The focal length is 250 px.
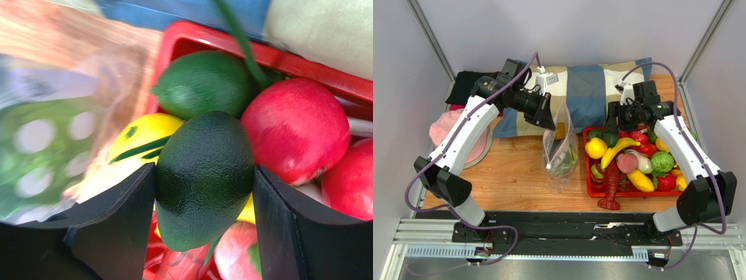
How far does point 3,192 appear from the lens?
186 mm

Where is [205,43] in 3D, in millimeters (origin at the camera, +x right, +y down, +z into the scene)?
(17, -81, 209)

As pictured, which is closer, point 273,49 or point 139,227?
point 139,227

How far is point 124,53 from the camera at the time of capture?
1.089 ft

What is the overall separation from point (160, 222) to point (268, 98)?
0.112 meters

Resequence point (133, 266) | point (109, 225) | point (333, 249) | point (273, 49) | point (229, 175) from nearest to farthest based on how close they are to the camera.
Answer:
point (333, 249)
point (109, 225)
point (133, 266)
point (229, 175)
point (273, 49)

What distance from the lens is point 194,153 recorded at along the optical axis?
0.130 metres

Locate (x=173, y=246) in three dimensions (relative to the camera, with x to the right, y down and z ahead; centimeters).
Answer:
(-0.7, 6.2, 14.6)

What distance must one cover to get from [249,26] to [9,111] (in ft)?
0.559

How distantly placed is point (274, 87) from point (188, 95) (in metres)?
0.066

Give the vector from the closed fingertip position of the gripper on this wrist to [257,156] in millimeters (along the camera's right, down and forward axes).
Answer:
(43, -5, 30)

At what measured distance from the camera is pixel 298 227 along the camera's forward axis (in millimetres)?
66

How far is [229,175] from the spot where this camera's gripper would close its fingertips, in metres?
0.026

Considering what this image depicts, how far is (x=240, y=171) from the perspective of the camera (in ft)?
0.426

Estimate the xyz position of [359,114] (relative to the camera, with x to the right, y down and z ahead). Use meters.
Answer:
(0.147, -0.022, 0.202)

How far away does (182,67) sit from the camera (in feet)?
0.662

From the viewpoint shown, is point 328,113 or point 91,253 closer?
point 91,253

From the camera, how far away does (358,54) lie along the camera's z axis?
139 millimetres

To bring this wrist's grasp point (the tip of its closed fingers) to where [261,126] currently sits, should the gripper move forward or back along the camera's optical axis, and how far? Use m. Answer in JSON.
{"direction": "forward", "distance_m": 0.029}

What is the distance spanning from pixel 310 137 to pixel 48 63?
38.1cm

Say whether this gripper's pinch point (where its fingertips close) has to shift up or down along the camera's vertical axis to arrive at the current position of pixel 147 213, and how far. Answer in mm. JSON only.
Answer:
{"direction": "down", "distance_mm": 19}

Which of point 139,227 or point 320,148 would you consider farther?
point 320,148

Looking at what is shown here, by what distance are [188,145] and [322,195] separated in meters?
0.136

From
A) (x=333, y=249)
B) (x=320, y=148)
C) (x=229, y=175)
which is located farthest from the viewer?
(x=320, y=148)

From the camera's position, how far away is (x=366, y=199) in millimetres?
163

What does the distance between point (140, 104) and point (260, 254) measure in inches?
10.56

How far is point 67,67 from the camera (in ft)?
1.226
